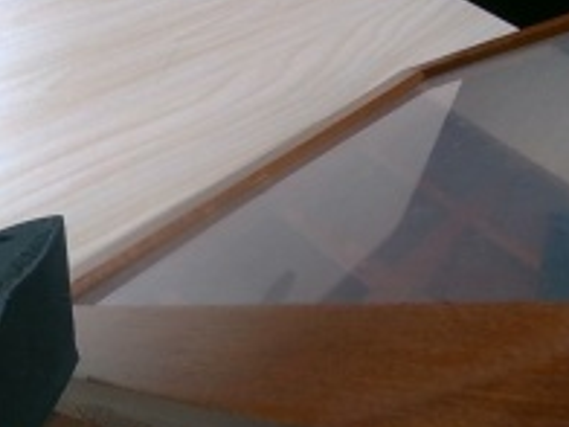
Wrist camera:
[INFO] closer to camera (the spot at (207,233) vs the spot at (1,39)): spot at (207,233)
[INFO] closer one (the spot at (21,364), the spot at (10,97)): spot at (21,364)
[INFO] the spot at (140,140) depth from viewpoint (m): 0.333
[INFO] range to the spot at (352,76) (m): 0.433
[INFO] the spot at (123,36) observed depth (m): 0.399
